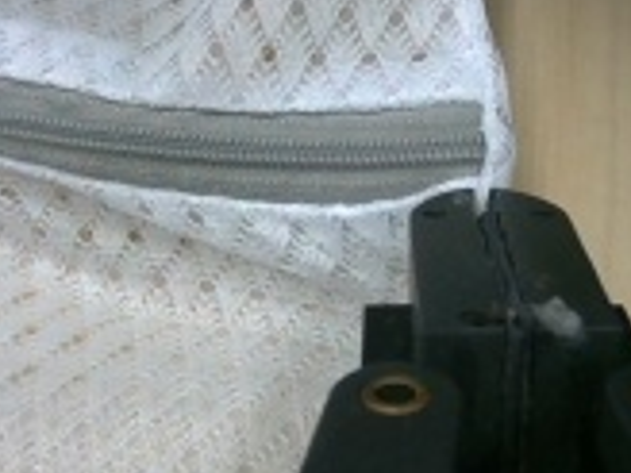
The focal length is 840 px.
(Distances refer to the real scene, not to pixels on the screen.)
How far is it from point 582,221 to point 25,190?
0.090 metres

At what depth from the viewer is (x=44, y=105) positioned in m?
0.149

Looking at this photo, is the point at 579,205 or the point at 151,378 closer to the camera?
the point at 151,378

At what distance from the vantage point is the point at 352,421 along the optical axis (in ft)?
0.215

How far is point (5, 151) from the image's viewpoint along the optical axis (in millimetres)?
140

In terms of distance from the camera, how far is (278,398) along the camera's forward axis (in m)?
0.113

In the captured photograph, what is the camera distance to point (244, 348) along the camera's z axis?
0.392ft

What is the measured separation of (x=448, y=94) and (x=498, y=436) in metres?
0.076

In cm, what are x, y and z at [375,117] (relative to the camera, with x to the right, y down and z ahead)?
(1.0, -2.0, 14.0)

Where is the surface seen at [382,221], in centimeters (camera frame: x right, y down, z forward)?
(1.0, -0.2, 12.2)

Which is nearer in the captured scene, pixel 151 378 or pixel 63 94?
pixel 151 378

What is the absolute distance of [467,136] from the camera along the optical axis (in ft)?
0.437

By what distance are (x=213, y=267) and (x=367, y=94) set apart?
0.132 feet

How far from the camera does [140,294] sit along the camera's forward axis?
12.8cm

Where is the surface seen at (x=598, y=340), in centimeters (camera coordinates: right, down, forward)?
(2.6, 0.9, 7.4)

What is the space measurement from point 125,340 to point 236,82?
51 mm

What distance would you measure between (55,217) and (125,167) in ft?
0.042

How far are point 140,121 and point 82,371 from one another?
0.149ft

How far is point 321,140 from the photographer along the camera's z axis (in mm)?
139

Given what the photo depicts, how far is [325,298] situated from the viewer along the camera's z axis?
0.125 meters
